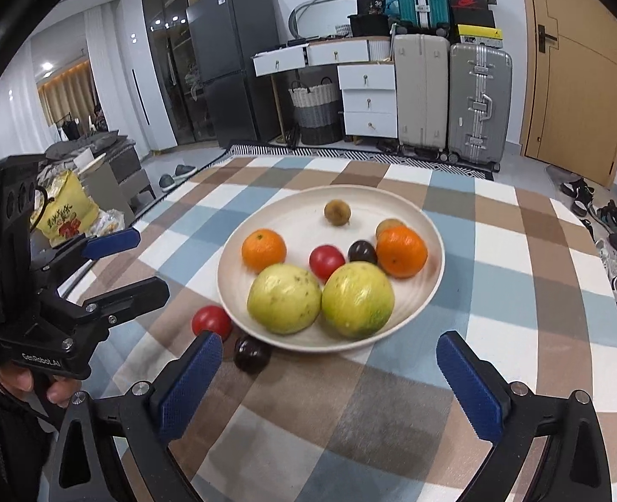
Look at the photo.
**Question:** Is the distance from the camera to the spot at pixel 151,203 smaller than the distance from the camera to the plate located at 434,260?
**Answer:** no

**Question:** Depth reading at the dark plum located at 251,353?
**Answer:** about 7.2 inches

**Question:** Range to the spot at pixel 300,334?
**Answer:** about 8.1 inches

**Question:** camera to the spot at pixel 241,119 distance pls
**Answer:** about 82.7 inches

**Question:** does the spot at pixel 411,238 exceed 6 inches in distance from the camera
**Answer:** yes

**Question:** Where along the depth axis is the spot at pixel 224,326, counting from the camera?
**Answer:** about 8.2 inches

**Question:** What's the spatial distance between the plate located at 434,260 and the dark plum located at 251,353?
**Answer:** about 6.9 inches

**Question:** What depth would a depth sensor at the camera report for the spot at pixel 423,235?
**Answer:** about 9.8 inches

